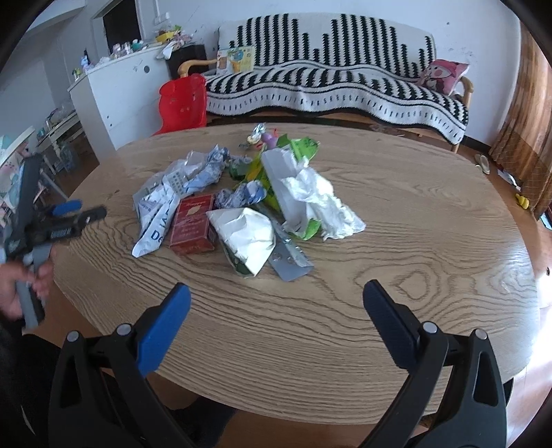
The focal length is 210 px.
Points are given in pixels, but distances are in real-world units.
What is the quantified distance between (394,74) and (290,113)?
2.759 ft

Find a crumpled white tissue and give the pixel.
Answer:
(323, 203)

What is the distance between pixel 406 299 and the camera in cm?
18.9

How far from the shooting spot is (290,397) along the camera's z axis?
0.466ft

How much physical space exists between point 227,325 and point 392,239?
220 millimetres

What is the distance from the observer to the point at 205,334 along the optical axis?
0.616ft

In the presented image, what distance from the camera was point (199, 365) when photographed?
0.166 m

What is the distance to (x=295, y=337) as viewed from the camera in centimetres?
18.1

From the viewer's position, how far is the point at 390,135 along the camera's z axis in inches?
16.75

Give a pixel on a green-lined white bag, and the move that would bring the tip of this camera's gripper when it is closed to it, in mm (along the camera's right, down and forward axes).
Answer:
(247, 241), offset (-29, -22, 64)

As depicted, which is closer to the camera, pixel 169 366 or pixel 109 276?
pixel 169 366

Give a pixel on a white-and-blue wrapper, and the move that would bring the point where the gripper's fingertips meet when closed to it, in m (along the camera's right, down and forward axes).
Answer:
(154, 221), offset (-0.162, -0.043, 0.114)

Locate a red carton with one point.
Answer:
[191, 224]

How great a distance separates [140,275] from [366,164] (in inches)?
15.90

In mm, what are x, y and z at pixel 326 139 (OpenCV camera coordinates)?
(106, -184, 416)

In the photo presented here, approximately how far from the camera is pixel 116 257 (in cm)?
26.1

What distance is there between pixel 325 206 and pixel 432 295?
6.54 inches

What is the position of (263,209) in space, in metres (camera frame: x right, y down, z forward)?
(-0.017, -0.021, 0.257)

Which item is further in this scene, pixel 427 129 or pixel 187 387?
pixel 427 129

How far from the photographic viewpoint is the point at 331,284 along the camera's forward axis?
21.4 centimetres

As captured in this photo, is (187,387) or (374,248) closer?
(187,387)
